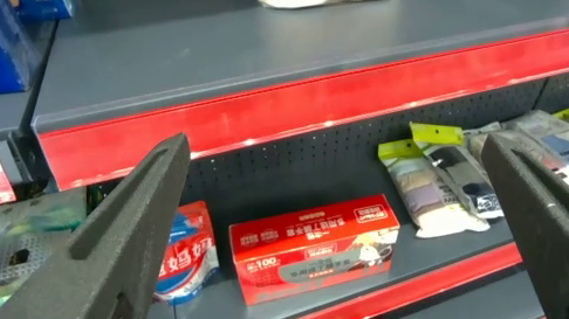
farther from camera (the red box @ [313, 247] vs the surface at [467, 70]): red box @ [313, 247]
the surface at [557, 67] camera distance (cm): 34.0
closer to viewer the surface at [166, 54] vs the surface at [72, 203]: surface at [166, 54]
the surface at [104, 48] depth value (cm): 33.1
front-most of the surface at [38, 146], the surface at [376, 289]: surface at [38, 146]
